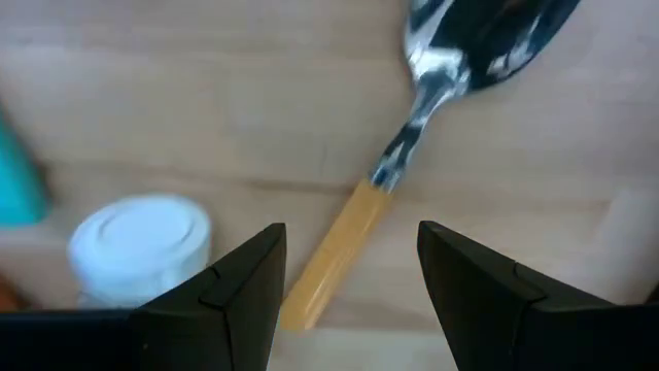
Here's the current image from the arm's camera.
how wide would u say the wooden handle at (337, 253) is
About 0.017 m
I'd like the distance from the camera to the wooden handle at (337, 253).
About 0.146 m
